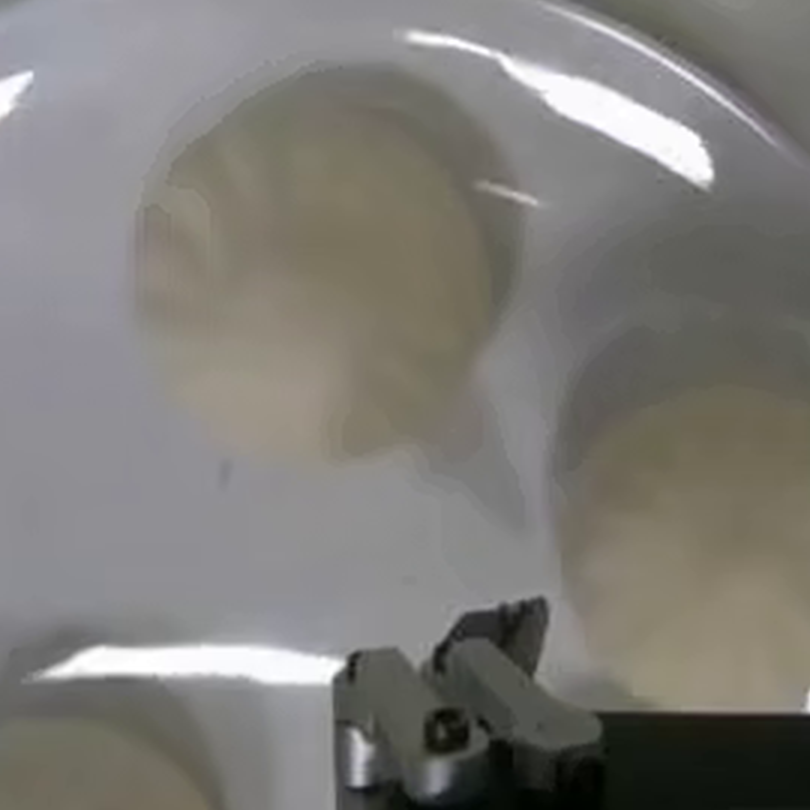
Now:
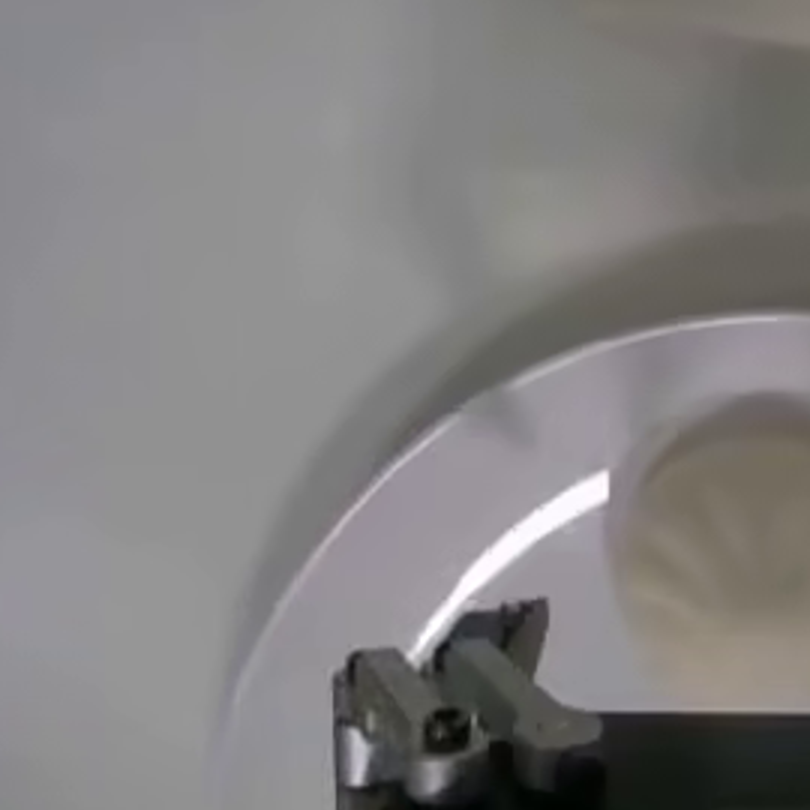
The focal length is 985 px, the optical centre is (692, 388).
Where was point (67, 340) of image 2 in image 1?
out of view
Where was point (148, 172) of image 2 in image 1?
out of view
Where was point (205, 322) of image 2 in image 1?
out of view
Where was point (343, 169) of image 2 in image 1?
out of view
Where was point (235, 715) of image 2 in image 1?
out of view
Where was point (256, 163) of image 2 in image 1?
out of view
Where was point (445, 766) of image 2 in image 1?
on the gripper
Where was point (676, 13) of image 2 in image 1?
out of view
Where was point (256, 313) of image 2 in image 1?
out of view
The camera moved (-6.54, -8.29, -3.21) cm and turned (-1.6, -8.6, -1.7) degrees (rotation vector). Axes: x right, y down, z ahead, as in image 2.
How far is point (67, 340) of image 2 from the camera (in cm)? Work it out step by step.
In image 1: out of view, so can't triangulate
Depth ≈ 27.9 cm
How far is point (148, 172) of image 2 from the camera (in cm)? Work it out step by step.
In image 1: out of view, so can't triangulate
Depth ≈ 27.8 cm
